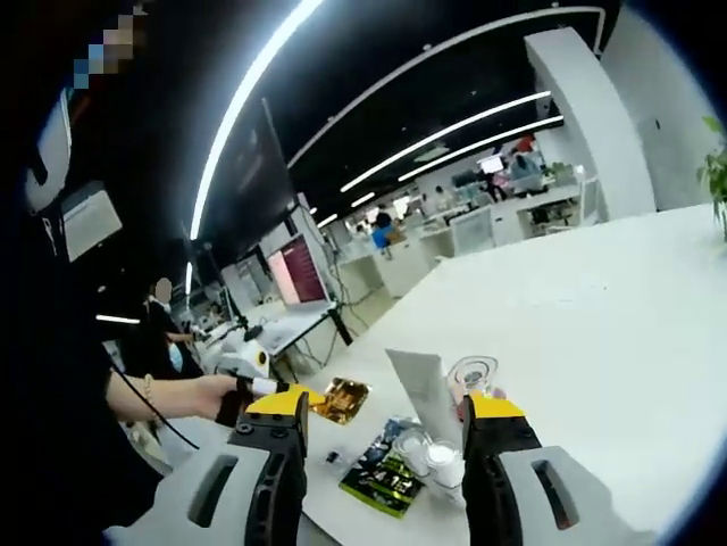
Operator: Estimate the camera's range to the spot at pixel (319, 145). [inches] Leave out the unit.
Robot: 133.6
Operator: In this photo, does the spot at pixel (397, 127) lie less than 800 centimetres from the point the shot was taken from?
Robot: Yep
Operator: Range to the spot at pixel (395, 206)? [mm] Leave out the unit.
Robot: 5456
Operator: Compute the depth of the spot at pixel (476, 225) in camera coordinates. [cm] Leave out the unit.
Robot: 179.5
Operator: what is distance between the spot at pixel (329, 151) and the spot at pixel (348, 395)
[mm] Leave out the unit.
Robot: 4367
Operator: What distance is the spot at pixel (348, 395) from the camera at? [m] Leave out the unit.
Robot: 0.275
